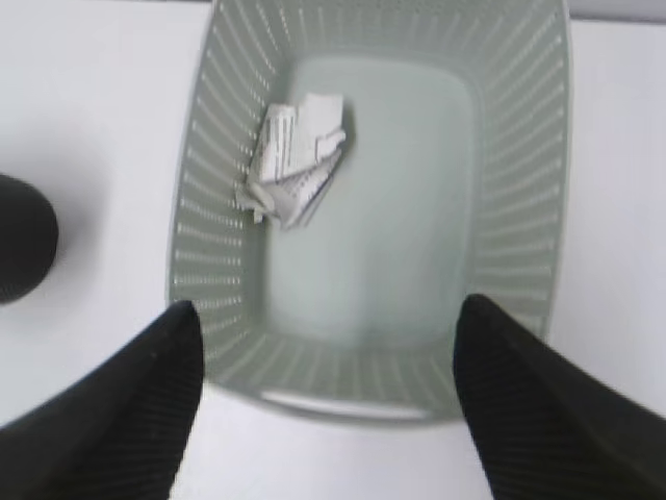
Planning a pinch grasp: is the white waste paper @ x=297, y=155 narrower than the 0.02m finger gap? no
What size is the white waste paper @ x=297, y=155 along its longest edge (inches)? 2.8
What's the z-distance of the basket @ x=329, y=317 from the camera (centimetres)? 27.6
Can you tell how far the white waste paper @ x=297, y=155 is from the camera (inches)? 10.8
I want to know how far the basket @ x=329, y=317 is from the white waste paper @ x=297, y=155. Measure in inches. 3.5
